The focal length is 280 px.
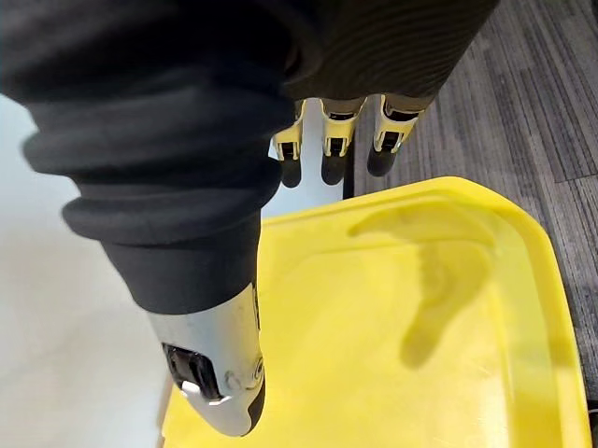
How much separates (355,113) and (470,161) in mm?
570

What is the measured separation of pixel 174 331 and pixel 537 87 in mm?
783

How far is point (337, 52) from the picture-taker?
64 millimetres

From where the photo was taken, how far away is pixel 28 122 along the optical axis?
23.9cm

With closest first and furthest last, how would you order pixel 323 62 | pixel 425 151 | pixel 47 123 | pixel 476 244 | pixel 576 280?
1. pixel 47 123
2. pixel 323 62
3. pixel 476 244
4. pixel 576 280
5. pixel 425 151

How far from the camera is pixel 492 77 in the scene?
2.051 feet

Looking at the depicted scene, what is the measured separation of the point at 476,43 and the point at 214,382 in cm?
91.9

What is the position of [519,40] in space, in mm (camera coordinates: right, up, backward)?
(507, 432, -616)

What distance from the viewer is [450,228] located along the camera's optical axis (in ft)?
0.54

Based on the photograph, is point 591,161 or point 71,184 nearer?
point 71,184

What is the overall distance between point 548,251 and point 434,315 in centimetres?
6.7

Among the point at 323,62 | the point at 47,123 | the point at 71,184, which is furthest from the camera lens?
the point at 71,184

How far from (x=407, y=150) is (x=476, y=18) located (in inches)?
27.50

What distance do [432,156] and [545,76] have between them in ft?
0.82

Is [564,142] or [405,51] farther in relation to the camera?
[564,142]

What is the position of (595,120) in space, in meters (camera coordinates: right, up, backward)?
(0.526, 0.198, -0.475)

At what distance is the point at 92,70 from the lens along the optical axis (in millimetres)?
38

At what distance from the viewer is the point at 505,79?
23.83 inches

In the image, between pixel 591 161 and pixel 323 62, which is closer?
pixel 323 62

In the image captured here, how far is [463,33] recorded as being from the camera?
0.06 meters

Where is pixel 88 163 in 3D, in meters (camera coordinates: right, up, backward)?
(-0.032, 0.011, -0.044)

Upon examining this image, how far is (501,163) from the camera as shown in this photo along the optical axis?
0.55m

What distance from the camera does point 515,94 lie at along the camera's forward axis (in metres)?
0.58
